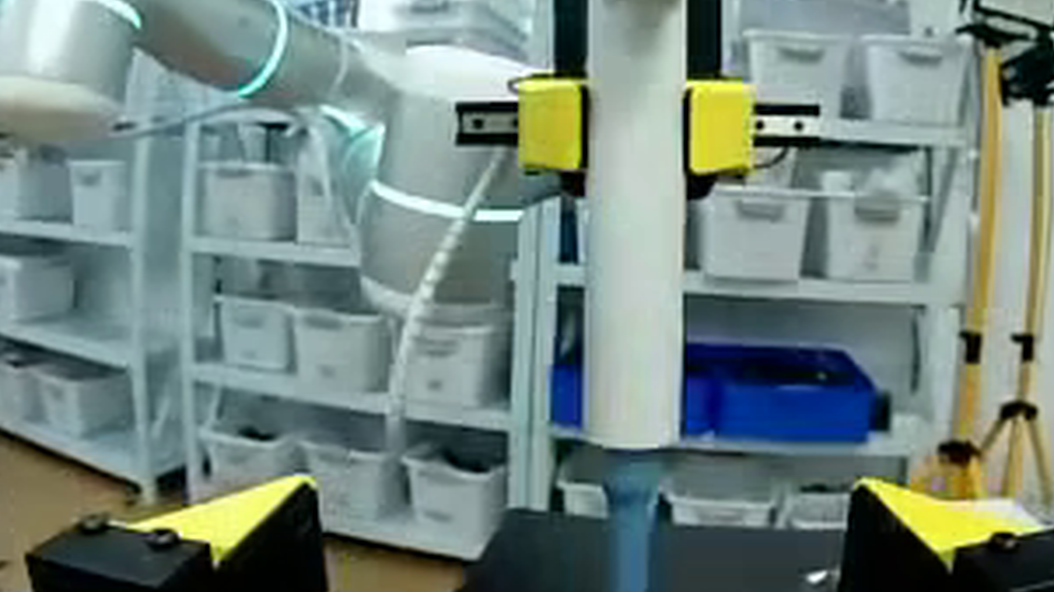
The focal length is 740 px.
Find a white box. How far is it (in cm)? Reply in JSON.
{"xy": [751, 232], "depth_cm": 179.8}
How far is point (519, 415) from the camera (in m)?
1.966
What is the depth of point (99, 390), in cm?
241.7
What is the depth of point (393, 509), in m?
2.125
